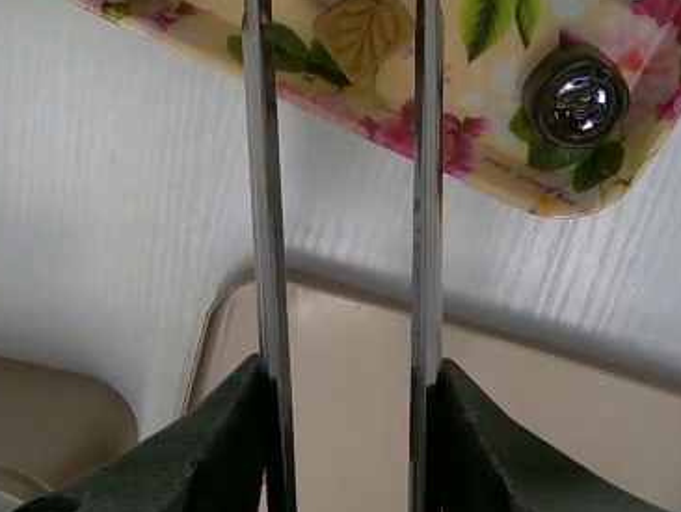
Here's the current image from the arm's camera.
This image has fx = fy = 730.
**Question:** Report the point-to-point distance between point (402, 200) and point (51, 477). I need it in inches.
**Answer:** 5.1 inches.

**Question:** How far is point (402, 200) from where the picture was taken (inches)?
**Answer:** 8.7 inches.

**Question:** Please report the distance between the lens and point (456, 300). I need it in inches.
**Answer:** 9.1 inches.

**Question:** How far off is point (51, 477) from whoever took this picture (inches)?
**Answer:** 8.1 inches.

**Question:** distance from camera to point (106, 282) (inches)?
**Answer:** 9.4 inches.

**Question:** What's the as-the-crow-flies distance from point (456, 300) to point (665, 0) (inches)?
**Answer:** 4.1 inches.

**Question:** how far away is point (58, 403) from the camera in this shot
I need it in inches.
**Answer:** 9.1 inches.

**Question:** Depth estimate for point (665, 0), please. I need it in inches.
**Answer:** 7.6 inches.

